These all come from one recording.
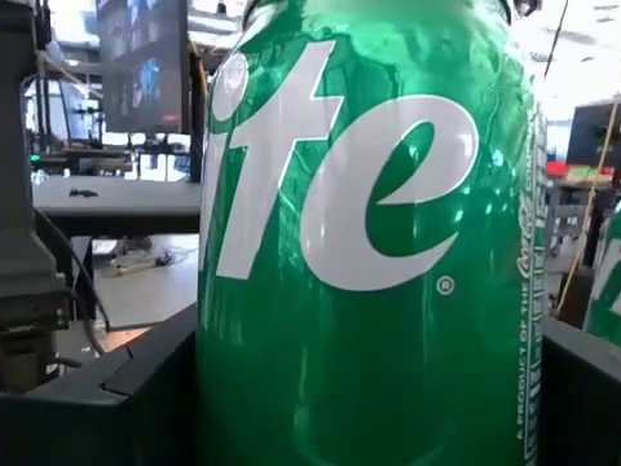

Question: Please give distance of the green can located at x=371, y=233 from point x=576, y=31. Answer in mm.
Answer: 5031

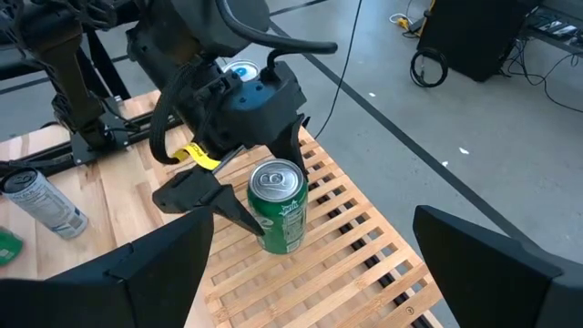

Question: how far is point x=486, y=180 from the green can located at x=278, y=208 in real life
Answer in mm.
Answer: 1739

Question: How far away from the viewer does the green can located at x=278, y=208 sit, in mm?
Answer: 294

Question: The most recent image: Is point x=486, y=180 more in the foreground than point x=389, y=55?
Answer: Yes.

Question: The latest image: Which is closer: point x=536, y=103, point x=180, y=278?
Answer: point x=180, y=278

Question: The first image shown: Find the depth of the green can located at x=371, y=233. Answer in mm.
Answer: 58

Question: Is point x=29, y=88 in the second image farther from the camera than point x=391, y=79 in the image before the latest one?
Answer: Yes.

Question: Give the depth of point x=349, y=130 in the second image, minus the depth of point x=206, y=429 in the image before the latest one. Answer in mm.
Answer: 1837

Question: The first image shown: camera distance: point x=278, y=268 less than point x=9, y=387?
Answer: Yes.

